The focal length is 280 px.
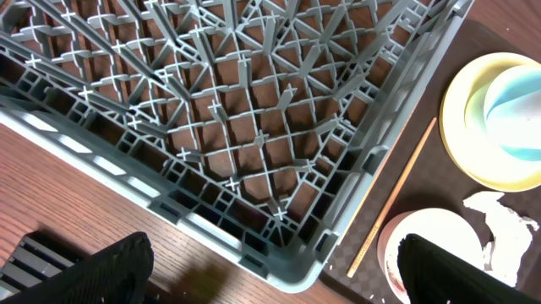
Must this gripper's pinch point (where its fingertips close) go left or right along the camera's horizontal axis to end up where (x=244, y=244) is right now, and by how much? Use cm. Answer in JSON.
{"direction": "left", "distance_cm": 2.8}

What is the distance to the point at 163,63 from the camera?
344 millimetres

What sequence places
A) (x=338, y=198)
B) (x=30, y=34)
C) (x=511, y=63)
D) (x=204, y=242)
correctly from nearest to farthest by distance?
1. (x=204, y=242)
2. (x=338, y=198)
3. (x=30, y=34)
4. (x=511, y=63)

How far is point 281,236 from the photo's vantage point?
334 millimetres

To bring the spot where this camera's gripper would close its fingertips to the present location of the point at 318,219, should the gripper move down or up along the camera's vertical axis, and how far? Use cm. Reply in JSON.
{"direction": "down", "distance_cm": 4.5}

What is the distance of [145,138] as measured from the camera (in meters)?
0.330

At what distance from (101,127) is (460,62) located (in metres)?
0.477

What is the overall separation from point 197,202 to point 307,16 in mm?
276

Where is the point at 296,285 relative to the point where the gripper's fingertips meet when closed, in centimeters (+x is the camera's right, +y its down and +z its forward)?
(2.2, 8.6, 15.1)

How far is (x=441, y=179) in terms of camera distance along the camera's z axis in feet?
1.185

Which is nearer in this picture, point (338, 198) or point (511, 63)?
point (338, 198)

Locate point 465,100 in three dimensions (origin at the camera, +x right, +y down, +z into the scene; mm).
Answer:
(259, -70, 365)

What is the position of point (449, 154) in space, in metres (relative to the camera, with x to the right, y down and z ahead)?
(0.235, 0.003, 0.363)

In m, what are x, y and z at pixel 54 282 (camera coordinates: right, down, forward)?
(-0.050, 0.030, 0.062)

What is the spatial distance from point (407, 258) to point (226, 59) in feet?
1.041

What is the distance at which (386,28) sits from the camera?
363 millimetres

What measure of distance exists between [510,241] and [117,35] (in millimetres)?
572

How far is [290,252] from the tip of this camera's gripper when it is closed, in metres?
0.236

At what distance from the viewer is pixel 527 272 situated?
0.366 meters

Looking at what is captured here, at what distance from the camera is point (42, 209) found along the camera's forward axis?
1.066ft

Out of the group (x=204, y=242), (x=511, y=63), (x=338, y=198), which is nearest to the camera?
(x=204, y=242)

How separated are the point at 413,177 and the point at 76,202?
16.68 inches

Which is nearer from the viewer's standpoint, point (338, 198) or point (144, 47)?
point (338, 198)

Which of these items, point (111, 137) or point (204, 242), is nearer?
point (204, 242)

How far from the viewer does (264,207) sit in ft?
1.120

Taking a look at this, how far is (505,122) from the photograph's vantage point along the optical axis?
31.9 cm

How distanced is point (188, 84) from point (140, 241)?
28.4 cm
